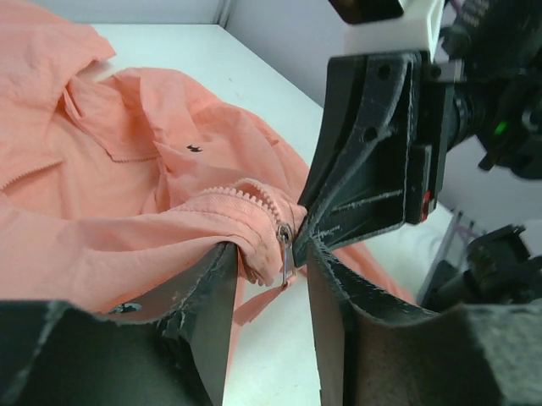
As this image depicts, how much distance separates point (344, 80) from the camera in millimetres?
193

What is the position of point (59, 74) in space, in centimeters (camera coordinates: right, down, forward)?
(-25.6, -15.9, 39.7)

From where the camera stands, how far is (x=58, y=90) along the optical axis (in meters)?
0.391

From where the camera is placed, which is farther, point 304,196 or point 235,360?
point 235,360

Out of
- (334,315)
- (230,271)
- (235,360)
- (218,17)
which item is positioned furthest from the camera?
(218,17)

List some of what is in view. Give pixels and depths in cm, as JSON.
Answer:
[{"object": "bunched hem", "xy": [254, 228], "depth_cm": 15.2}]

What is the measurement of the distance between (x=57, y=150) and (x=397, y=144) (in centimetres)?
36.4

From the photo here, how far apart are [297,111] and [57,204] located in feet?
1.577

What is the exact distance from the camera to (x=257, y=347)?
0.324 metres

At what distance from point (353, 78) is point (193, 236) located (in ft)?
0.410

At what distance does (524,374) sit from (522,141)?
0.269 meters

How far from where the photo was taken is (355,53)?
0.667ft

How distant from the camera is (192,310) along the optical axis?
0.072 metres

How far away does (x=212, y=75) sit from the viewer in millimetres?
633

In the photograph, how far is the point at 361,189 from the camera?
19.8cm

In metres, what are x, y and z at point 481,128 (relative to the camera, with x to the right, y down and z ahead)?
(0.161, -0.059, 0.251)

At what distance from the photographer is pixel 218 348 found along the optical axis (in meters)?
0.102

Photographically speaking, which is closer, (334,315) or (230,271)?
(334,315)
